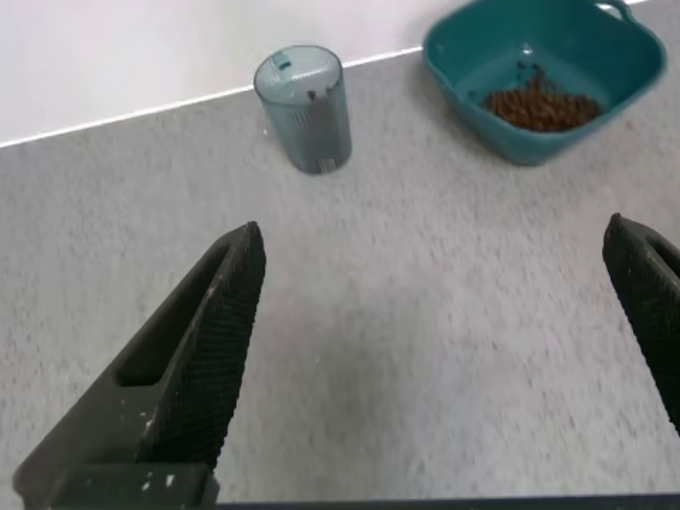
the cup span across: 0.075 m
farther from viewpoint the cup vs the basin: the basin
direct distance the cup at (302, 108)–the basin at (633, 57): 0.346 m
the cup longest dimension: 0.128 m
